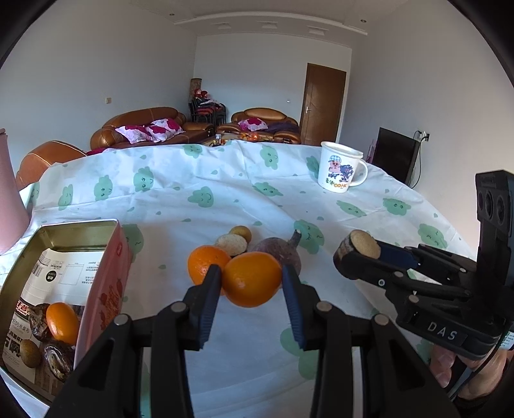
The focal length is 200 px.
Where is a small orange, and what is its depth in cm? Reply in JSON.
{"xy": [252, 276], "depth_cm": 10.8}
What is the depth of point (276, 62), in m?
3.200
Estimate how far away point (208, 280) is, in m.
0.099
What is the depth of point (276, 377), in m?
0.111
